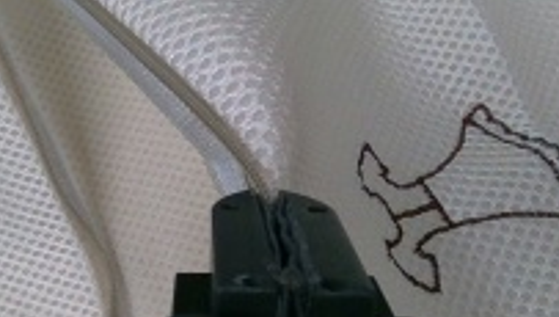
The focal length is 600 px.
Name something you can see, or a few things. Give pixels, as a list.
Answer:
- drawstring cord [39,114]

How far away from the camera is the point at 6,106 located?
0.563 ft

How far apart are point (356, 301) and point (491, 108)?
0.509 ft

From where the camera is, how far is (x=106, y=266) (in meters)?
0.169

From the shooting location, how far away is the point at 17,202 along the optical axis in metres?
0.169

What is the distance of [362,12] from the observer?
218mm

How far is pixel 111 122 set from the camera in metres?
0.185

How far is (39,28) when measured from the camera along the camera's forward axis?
0.187 metres

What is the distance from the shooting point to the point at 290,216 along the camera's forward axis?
0.113m

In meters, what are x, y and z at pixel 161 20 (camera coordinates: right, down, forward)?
(-0.033, -0.038, 0.164)

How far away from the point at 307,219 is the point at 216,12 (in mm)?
82

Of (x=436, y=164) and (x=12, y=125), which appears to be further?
(x=436, y=164)

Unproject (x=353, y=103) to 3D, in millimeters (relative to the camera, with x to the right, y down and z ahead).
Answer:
(24, -18, 202)

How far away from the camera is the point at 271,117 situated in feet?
0.510

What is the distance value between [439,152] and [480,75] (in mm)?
34

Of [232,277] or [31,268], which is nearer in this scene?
[232,277]

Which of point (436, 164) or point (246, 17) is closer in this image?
point (246, 17)

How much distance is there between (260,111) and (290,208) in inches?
1.77
